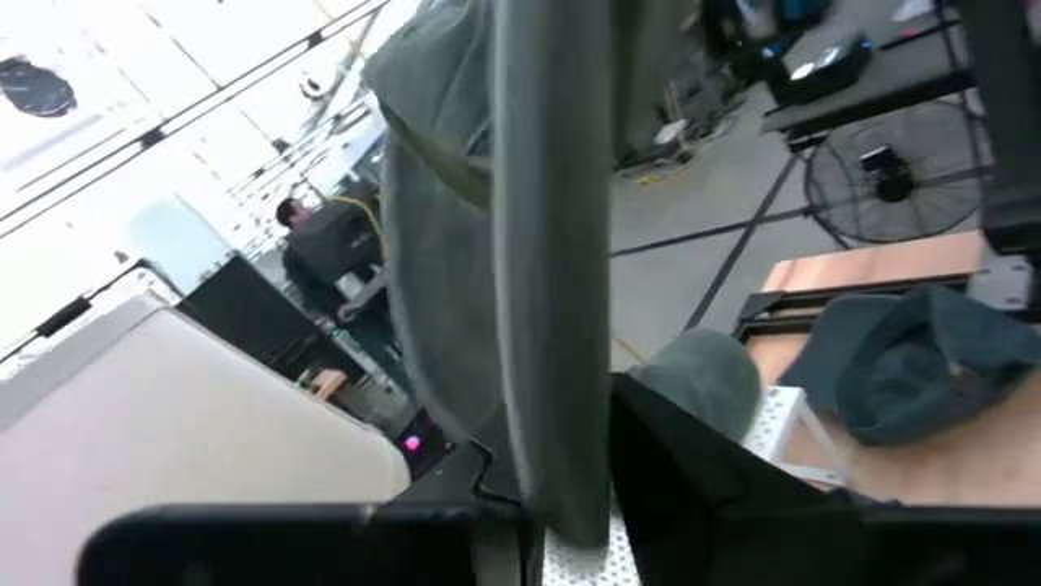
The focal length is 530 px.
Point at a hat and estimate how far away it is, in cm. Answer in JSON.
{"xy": [913, 358], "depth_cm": 60.2}
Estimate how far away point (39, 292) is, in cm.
292.7
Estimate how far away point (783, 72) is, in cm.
106.0
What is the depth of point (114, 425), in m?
0.249
